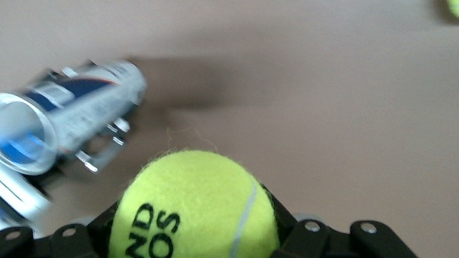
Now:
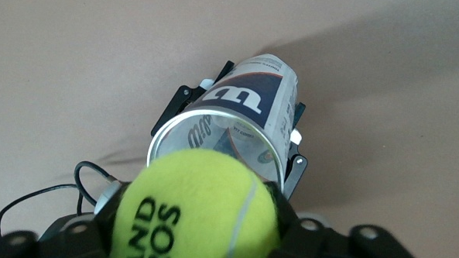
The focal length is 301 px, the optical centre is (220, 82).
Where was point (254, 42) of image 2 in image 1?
[121, 48]
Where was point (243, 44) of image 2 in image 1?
[113, 47]
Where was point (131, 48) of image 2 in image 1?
[30, 23]
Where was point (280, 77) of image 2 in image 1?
[108, 83]
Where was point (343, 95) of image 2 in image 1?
[172, 103]
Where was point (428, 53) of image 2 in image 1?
[227, 91]
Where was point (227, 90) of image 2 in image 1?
[46, 86]
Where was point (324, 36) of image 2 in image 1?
[167, 60]
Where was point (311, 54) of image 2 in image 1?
[157, 69]
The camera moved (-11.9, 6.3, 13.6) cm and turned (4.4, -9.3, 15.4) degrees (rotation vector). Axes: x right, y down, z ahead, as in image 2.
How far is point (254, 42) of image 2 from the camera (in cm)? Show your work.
Same point in image 1: (121, 48)
Lens distortion: small
Without the rotation = (121, 48) rotated by (-4.4, 9.3, -15.4) degrees = (170, 92)
Shift in x = 170 - 254 = -84 px
Pixels from centre = 170 - 220 = -50 px
Depth = (focal length · move right - pixels from centre · move ahead) / shift = (301 · (-11.9) - (-50) · 13.6) / (-84) = (-3581.9 - (-680)) / (-84) = -2901.9 / (-84) = 34.5 cm
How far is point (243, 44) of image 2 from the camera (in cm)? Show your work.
Same point in image 1: (113, 47)
Lens distortion: small
Without the rotation = (113, 47) rotated by (-4.4, 9.3, -15.4) degrees = (163, 93)
Shift in x = 163 - 243 = -80 px
Pixels from centre = 163 - 220 = -57 px
Depth = (focal length · move right - pixels from centre · move ahead) / shift = (301 · (-11.9) - (-57) · 13.6) / (-80) = (-3581.9 - (-775.2)) / (-80) = -2806.7 / (-80) = 35.1 cm
